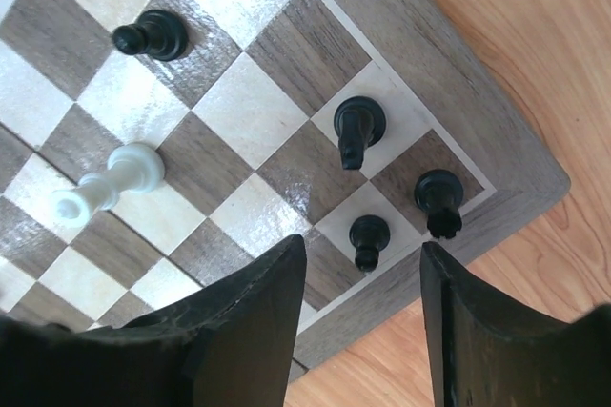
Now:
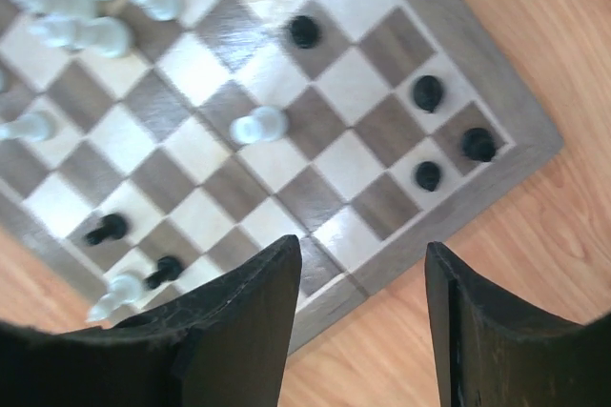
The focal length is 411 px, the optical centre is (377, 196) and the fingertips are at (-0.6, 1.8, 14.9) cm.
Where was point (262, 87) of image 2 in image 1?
[120, 117]
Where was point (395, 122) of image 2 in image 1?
[319, 163]
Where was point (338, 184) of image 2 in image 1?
[249, 244]
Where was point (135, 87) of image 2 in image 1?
out of view
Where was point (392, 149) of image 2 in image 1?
[318, 199]
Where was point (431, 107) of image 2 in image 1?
[369, 141]
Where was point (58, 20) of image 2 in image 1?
out of view
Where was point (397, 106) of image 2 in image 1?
[321, 140]
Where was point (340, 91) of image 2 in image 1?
[234, 120]
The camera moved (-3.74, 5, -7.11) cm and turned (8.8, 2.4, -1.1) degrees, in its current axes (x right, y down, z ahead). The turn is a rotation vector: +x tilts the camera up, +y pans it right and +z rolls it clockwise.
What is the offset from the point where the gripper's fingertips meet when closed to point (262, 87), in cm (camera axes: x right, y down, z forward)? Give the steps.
Match in image 1: (120, 117)
Lens distortion: small
With the camera's turn undone = (120, 117) rotated by (-8.8, -2.4, 1.1) degrees = (101, 175)
Parallax in x = 101 - 262 = -161 px
Pixels from centre = 101 - 377 = -276 px
Depth = (focal length * move right - pixels from centre * move ahead) / parallax = (411 * (-3.74) - (-276) * (-7.11)) / (-161) = (-1537.14 - 1962.36) / (-161) = -3499.5 / (-161) = 21.7 cm
Right of the camera = (x - centre x) * depth / focal length = (262 - 377) * 21.7 / 411 = -6.1 cm
Down from the camera = (y - centre y) * depth / focal length = (87 - 196) * 21.7 / 411 = -5.8 cm
From the fingertips = (right, down, depth) - fingertips = (-6.1, -5.8, 21.7) - (-0.6, 1.8, 14.9) = (-5.5, -7.6, 6.8) cm
Would closing now pinch that exact spot? no
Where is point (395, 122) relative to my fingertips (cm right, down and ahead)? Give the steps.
Match in image 1: (319, 163)
Lens distortion: small
With the camera's turn undone = (319, 163) rotated by (-8.8, -2.4, 1.1) degrees = (301, 225)
Parallax in y = 225 - 122 = 103 px
Pixels from centre = 225 - 196 = 29 px
Depth = (focal length * move down - pixels from centre * move ahead) / parallax = (411 * 5 - 29 * (-7.11)) / 103 = (2055 - (-206.19)) / 103 = 2261.19 / 103 = 22.0 cm
Right of the camera = (x - centre x) * depth / focal length = (395 - 377) * 22.0 / 411 = 1.0 cm
Down from the camera = (y - centre y) * depth / focal length = (122 - 196) * 22.0 / 411 = -4.0 cm
From the fingertips = (right, down, depth) - fingertips = (1.0, -4.0, 22.0) - (-0.6, 1.8, 14.9) = (1.6, -5.8, 7.1) cm
Would closing now pinch that exact spot? no
